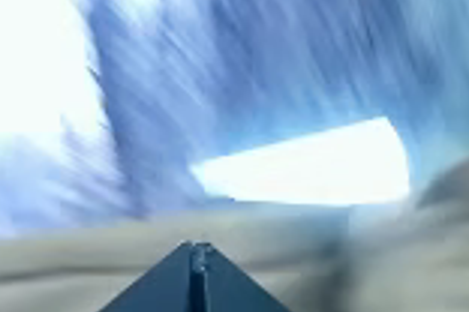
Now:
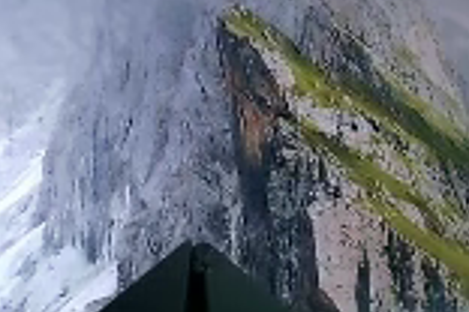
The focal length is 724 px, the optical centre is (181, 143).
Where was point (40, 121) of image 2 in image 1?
out of view
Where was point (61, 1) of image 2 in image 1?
out of view
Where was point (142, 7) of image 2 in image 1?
out of view
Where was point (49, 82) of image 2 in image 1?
out of view
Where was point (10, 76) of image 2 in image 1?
out of view
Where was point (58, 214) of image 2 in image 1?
out of view
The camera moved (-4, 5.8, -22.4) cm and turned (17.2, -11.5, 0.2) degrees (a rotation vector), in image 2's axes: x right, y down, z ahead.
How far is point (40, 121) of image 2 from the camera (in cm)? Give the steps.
Match in image 1: out of view, so can't triangulate
Depth: about 51.9 cm
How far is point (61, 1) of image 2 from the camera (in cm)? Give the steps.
Match in image 1: out of view, so can't triangulate
Depth: about 54.0 cm
